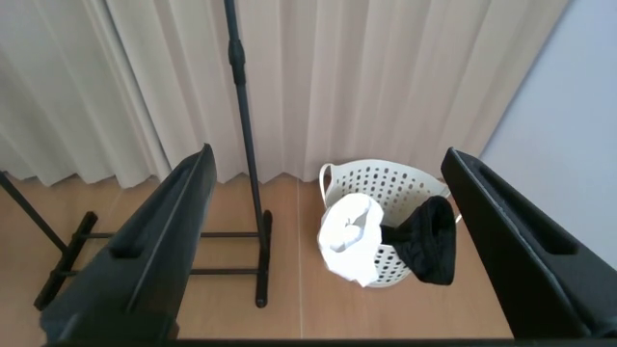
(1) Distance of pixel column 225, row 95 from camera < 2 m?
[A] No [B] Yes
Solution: B
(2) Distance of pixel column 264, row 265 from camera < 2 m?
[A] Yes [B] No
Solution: A
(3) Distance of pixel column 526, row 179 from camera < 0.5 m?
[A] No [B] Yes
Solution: A
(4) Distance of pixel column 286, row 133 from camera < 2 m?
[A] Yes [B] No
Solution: A
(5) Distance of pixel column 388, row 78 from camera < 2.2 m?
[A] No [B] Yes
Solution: B
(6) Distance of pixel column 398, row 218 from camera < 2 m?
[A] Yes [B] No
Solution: A
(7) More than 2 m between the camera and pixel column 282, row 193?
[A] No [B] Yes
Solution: A
